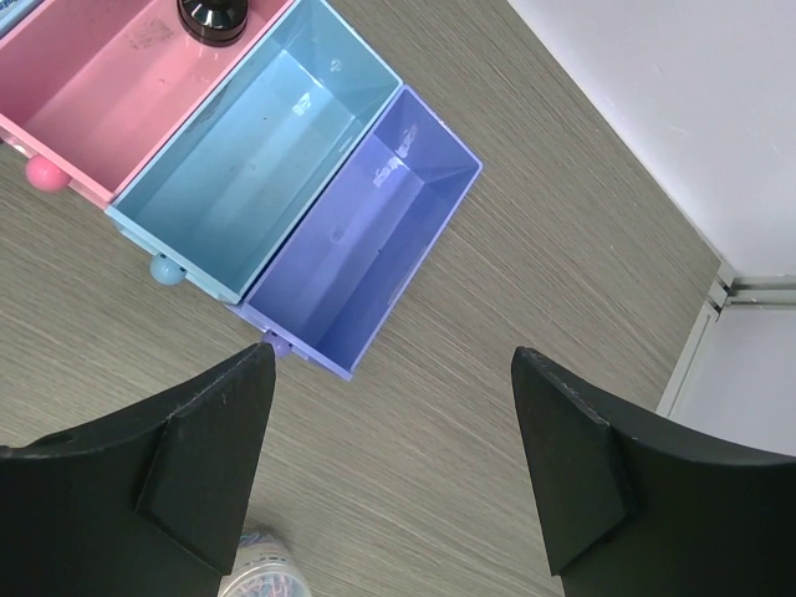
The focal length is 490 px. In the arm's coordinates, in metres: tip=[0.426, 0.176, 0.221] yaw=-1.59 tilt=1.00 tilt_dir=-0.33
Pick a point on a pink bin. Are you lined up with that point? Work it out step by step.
Pink bin: pixel (103, 77)
Spot straight below the gripper: (291, 341)
Error right in the image ≈ -0.100 m
Error up in the image ≈ 0.154 m
Image right, in the arm's axes = (cos(yaw), sin(yaw)) = (cos(-1.59), sin(-1.59)) = (-0.019, -1.000)
Image up, in the arm's axes = (-sin(yaw), cos(yaw)) = (1.000, -0.019)
Move = error right · image right + error up · image up = -0.100 · (-0.019, -1.000) + 0.154 · (1.000, -0.019) = (0.156, 0.097) m
Goal = tip + move = (0.426, 0.176) + (0.156, 0.097) = (0.582, 0.273) m
Distance to move = √(0.156² + 0.097²) = 0.184 m
Lined up (within 0.02 m)? 0.184 ≥ 0.02, so no
